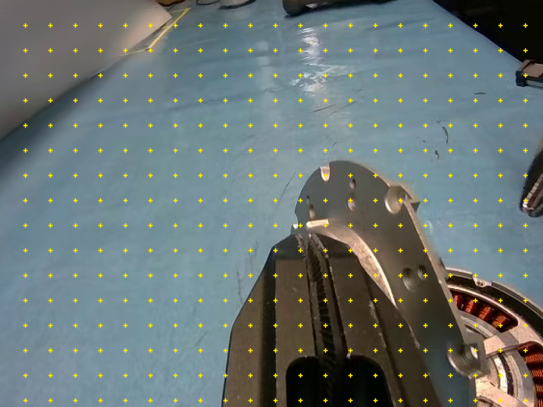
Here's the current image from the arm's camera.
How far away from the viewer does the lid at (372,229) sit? 105 mm.
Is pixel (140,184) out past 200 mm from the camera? Yes.
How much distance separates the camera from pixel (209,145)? 376 mm.
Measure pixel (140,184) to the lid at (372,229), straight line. 281 mm.
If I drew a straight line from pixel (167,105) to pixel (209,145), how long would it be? 138 mm.
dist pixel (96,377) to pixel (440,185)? 247 mm.
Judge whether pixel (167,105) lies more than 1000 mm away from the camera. No.
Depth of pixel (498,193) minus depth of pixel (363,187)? 139 mm.
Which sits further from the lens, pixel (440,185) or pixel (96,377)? Pixel (440,185).
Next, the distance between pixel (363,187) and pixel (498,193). 186 mm.
